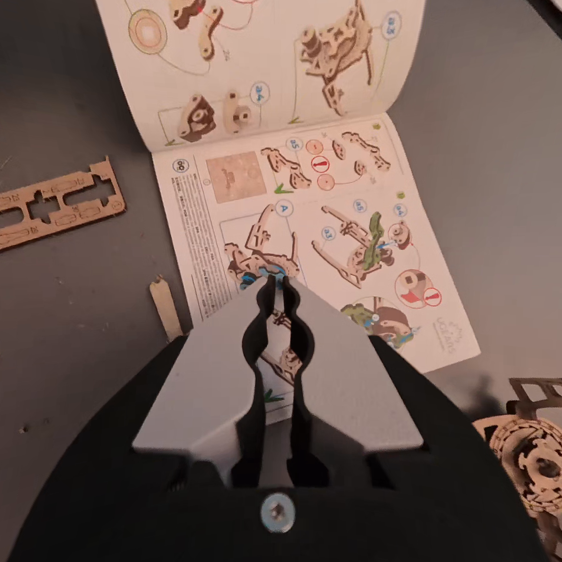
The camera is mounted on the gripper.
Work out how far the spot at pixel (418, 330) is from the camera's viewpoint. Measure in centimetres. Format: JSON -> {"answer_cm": 15.7}
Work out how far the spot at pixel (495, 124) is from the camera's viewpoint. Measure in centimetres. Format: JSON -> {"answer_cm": 20.0}
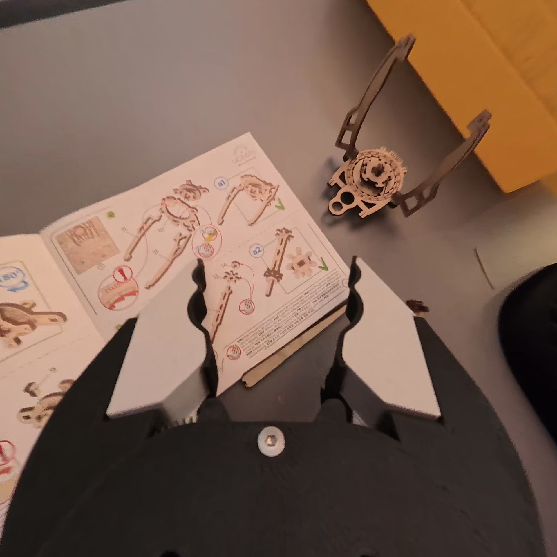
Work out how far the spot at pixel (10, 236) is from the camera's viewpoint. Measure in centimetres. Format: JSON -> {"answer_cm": 13.3}
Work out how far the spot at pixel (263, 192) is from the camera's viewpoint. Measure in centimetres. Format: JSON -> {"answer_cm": 17.0}
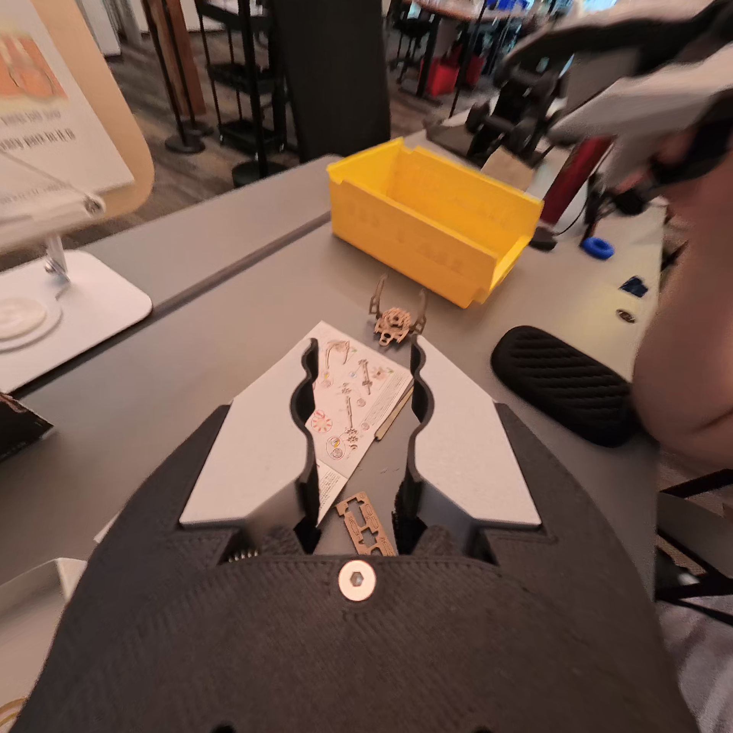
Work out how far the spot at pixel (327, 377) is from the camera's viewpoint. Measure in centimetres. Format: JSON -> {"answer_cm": 35.9}
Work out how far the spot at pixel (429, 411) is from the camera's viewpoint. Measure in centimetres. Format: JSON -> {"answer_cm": 9.1}
